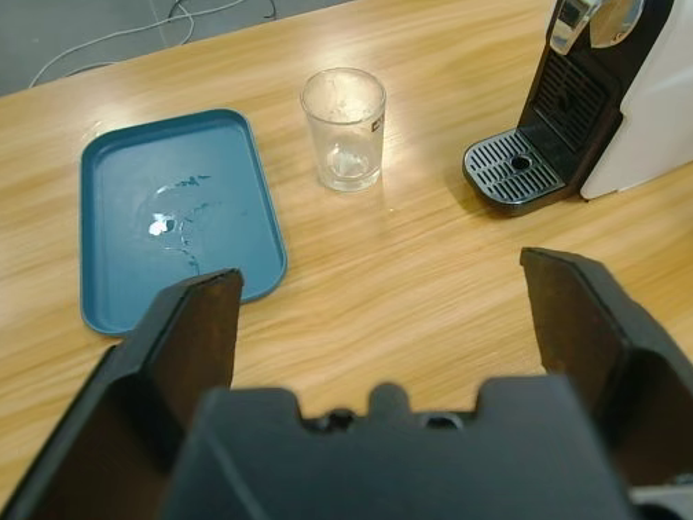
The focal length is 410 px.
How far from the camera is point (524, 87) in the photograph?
48.5cm

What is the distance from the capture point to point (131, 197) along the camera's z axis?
42.3 cm

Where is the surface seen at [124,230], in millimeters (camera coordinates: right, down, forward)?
(-207, -26, 403)

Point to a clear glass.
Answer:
(344, 125)

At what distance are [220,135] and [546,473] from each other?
0.474 m

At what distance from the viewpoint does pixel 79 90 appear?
0.513m

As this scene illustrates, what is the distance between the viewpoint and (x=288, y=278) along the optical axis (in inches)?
14.41

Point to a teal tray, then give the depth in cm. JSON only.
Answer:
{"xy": [176, 220], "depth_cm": 40.5}

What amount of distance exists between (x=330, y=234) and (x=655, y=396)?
1.091 ft

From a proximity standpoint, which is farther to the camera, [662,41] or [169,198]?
[169,198]

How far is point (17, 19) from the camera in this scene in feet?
6.793

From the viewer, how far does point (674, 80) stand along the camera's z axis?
0.283 metres

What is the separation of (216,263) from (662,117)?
38.9 centimetres

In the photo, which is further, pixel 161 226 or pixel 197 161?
pixel 197 161

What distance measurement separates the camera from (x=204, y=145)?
456 mm

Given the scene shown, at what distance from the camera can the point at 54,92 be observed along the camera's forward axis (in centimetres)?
51.3

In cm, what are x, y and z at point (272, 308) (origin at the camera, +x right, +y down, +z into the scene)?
(-6.3, 4.2, 35.1)

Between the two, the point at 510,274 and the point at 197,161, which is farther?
the point at 197,161

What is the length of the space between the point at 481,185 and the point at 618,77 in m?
0.127
